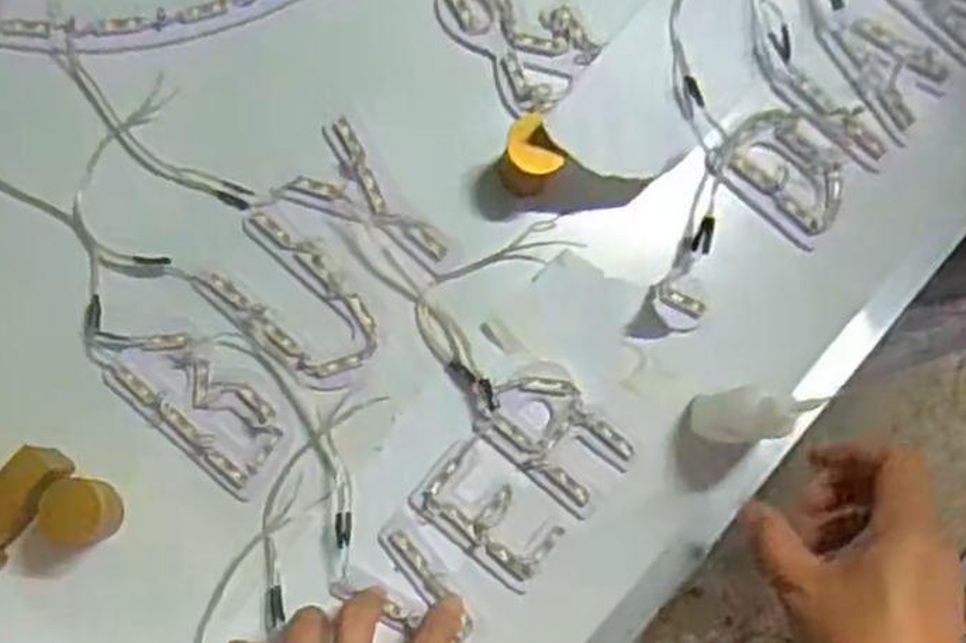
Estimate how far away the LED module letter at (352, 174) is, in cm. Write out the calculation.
Endpoints: (272, 192), (435, 273)
Actual span: about 10.2 cm
Apparent span = sqrt((435 - 272)^2 + (273 - 192)^2) = 182 px
Focal length: about 940 px
Depth = focal length * actual span / apparent span = 940 * 10.2 / 182 = 52.7 cm
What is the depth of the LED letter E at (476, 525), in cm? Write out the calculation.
Endpoints: (433, 466), (546, 556)
Actual span: about 7.9 cm
Apparent span = sqrt((546 - 433)^2 + (556 - 466)^2) = 144 px
Depth = focal length * actual span / apparent span = 940 * 7.9 / 144 = 51.6 cm
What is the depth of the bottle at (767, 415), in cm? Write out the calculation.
Endpoints: (689, 403), (828, 403)
Actual span: about 7.2 cm
Apparent span = 828 - 689 = 139 px
Depth = focal length * actual span / apparent span = 940 * 7.2 / 139 = 48.7 cm
